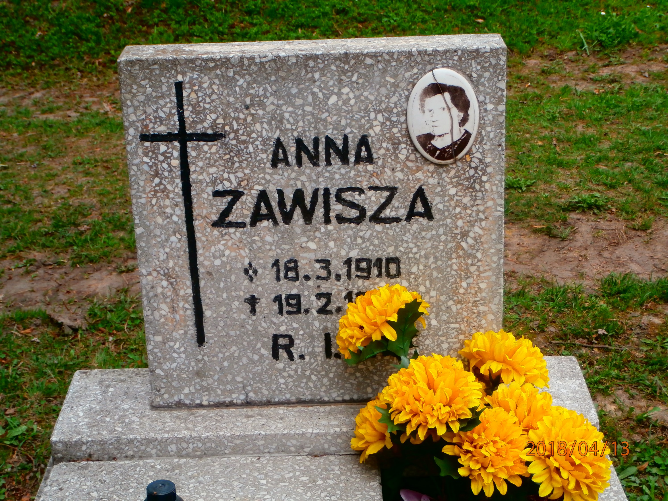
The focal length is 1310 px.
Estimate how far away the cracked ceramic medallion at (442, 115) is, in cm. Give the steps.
Edge pixels: (442, 67), (442, 164)
Real size ≈ 14.1 cm
Size in pixels = 164 - 67 = 97 px
Distance = focal length × real size / size in pixels = 1310 × 14.1 / 97 = 190.4 cm
